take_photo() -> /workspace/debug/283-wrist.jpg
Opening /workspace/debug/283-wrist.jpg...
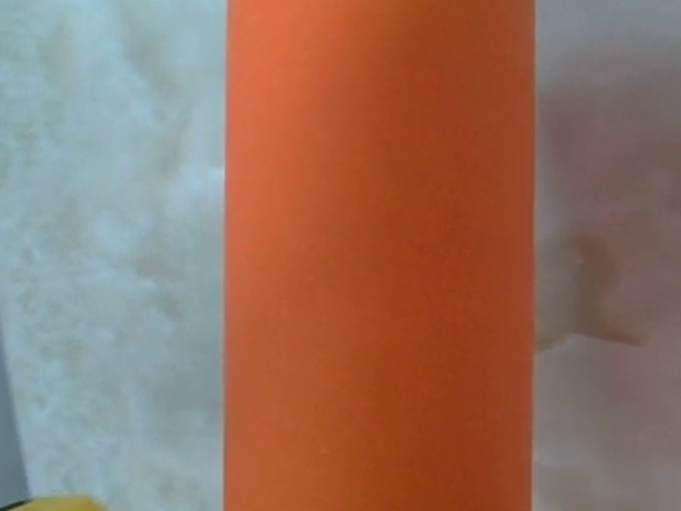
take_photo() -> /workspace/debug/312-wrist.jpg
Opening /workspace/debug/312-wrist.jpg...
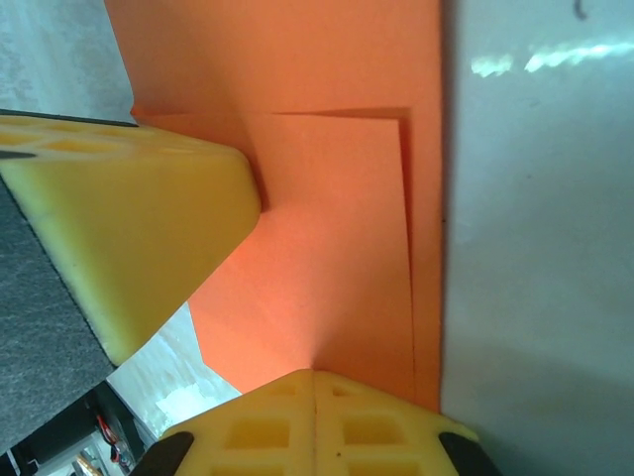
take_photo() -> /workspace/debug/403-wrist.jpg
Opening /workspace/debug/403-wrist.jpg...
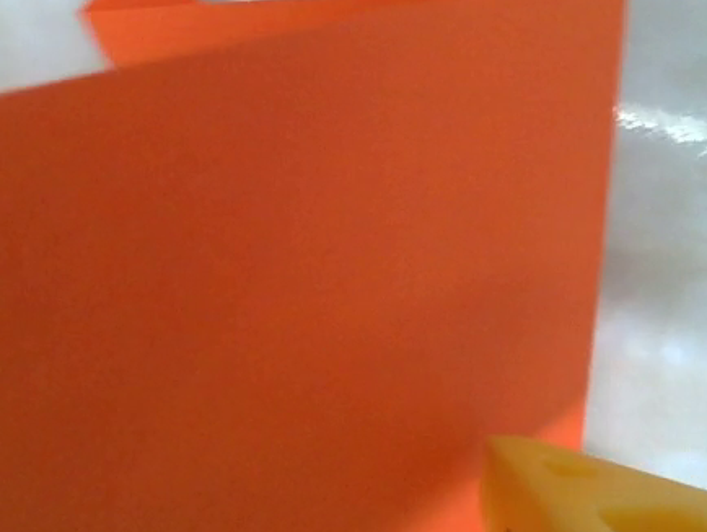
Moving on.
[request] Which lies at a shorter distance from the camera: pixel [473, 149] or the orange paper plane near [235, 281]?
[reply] The orange paper plane near [235, 281]
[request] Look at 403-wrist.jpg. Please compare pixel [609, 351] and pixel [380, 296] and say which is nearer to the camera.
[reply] Pixel [380, 296]
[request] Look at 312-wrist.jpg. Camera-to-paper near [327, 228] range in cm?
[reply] About 7.3 centimetres
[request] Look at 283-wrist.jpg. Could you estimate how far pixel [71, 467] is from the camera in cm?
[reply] About 45.9 centimetres
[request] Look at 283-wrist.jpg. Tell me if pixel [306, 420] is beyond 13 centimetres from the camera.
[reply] No
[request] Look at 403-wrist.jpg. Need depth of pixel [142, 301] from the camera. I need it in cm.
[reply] About 5.7 centimetres
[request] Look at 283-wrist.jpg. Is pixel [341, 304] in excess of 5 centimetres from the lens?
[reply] Yes
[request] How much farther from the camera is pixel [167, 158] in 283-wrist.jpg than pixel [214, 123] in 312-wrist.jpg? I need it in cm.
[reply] 22.1 centimetres
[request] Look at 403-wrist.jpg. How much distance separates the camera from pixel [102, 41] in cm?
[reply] About 11.6 centimetres
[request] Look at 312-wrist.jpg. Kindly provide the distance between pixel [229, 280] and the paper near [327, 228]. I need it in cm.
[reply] About 4.6 centimetres
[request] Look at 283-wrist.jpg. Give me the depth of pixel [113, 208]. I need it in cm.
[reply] About 35.7 centimetres
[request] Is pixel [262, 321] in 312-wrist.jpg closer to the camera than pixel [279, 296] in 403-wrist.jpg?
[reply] No
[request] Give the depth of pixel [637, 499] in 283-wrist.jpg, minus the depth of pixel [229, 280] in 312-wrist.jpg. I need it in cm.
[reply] 4.4 centimetres
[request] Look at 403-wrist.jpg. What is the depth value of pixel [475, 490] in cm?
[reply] About 10.2 centimetres
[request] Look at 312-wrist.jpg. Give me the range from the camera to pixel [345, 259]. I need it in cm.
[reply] About 7.2 centimetres
